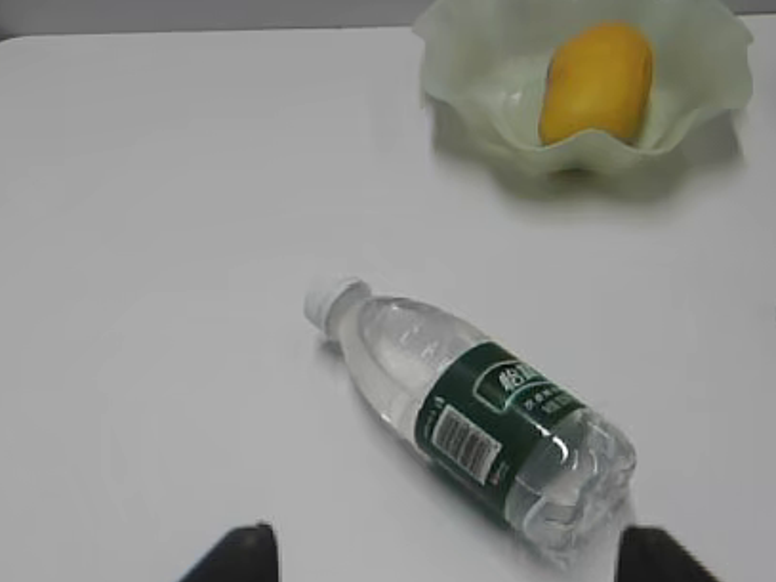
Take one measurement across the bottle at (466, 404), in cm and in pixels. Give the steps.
Real size ≈ 5.9 cm
Edge pixels: (423, 457), (509, 353)
Size in the image = √((509 − 423)² + (457 − 353)²) = 135 px
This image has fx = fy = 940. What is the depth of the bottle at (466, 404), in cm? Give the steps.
Depth = focal length × real size ÷ size in the image = 940 × 5.9 ÷ 135 = 41.1 cm
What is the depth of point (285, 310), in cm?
49.8
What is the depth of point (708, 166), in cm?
58.0
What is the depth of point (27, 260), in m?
0.526
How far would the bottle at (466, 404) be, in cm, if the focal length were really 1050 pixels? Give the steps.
Depth = focal length × real size ÷ size in the image = 1050 × 5.9 ÷ 135 = 45.9 cm
